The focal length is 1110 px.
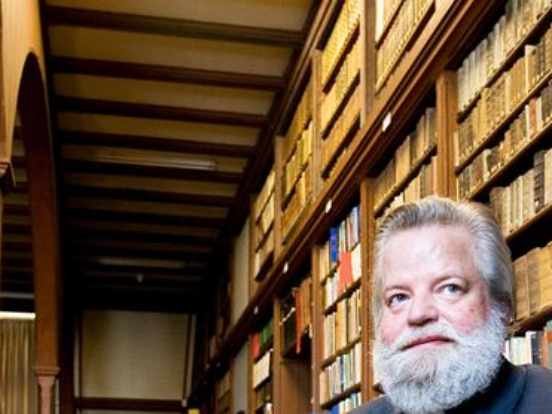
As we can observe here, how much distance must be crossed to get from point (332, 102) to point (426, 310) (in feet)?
18.6

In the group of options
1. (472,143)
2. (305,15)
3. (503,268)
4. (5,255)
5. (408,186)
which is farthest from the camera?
(5,255)

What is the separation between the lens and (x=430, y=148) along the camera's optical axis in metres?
5.25

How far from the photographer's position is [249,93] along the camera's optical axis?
9.47 m

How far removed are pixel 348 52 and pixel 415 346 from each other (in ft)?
17.3

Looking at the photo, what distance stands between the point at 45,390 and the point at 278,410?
144 inches

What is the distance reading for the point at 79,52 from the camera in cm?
867

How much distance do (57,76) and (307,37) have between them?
220cm

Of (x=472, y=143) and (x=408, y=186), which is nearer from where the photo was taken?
(x=472, y=143)

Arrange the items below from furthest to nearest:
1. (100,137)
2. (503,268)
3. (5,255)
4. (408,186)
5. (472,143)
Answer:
(5,255) > (100,137) > (408,186) > (472,143) > (503,268)

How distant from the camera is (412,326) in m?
1.90

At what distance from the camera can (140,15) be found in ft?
26.5

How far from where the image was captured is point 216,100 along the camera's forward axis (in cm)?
961

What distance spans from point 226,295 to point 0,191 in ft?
25.5

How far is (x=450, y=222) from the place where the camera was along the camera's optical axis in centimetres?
191

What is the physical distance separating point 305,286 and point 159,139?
108 inches

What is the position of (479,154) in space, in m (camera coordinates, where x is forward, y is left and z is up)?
(4.60, -0.83, 0.21)

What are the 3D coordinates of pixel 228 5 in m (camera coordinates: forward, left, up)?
(8.01, 0.34, 1.43)

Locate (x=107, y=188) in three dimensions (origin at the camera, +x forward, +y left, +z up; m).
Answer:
(11.70, 1.78, 0.19)

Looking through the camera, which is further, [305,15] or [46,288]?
[46,288]

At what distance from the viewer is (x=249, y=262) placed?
452 inches

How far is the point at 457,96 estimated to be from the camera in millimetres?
4984
